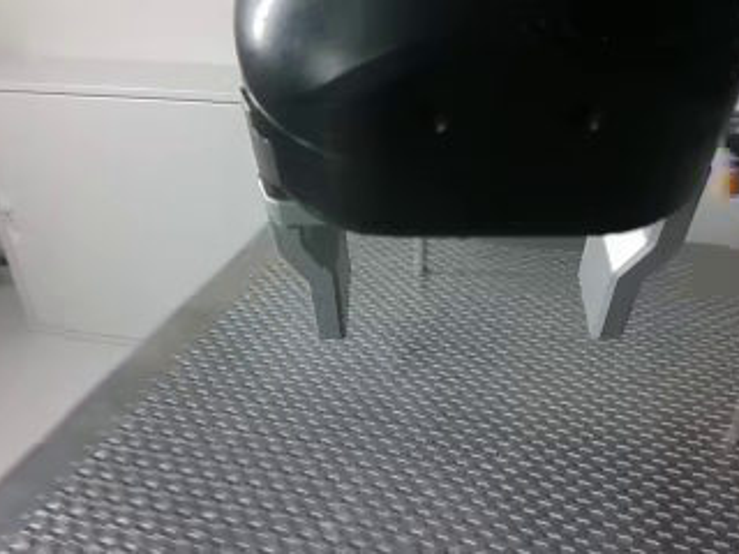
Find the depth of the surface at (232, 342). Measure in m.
Approx. 0.756 m.
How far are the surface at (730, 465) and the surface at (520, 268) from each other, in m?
Approx. 0.373 m.
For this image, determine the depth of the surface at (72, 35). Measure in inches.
Approx. 75.1 in.
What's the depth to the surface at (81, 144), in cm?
Approx. 169.6 cm.
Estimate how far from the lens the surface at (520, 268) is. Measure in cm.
Approx. 88.0 cm.
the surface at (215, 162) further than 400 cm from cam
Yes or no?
No.
